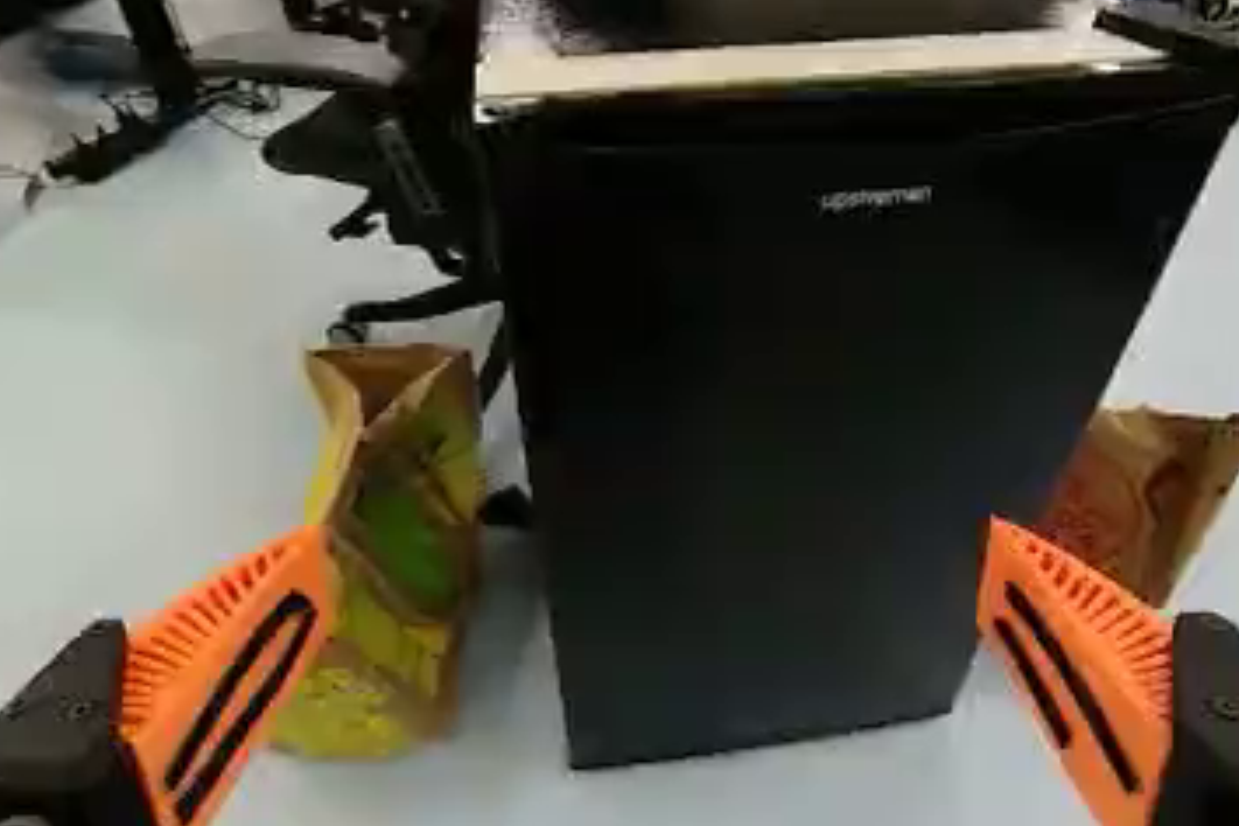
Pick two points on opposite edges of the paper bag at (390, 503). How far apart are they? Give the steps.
True size ≈ 48.2 cm
Edge pixels: (366, 757), (405, 346)
Size in pixels = sqrt((405 - 366)^2 + (757 - 346)^2) = 413 px
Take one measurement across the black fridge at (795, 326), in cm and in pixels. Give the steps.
True size ≈ 44.9 cm
Edge pixels: (511, 352), (1149, 294)
Size in pixels = sqrt((1149 - 511)^2 + (352 - 294)^2) = 641 px
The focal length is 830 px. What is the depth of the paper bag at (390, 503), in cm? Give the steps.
Distance from the camera = focal length * true size / size in pixels = 830 * 48.2 / 413 = 96.9 cm
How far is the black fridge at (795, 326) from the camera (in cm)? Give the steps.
Distance from the camera = focal length * true size / size in pixels = 830 * 44.9 / 641 = 58.1 cm
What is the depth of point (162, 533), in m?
1.224
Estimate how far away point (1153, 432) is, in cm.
94.7
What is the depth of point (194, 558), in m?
1.190
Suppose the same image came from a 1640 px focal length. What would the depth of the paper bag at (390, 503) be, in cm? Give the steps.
Distance from the camera = focal length * true size / size in pixels = 1640 * 48.2 / 413 = 191.4 cm
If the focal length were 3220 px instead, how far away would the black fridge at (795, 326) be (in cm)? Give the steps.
Distance from the camera = focal length * true size / size in pixels = 3220 * 44.9 / 641 = 225.6 cm
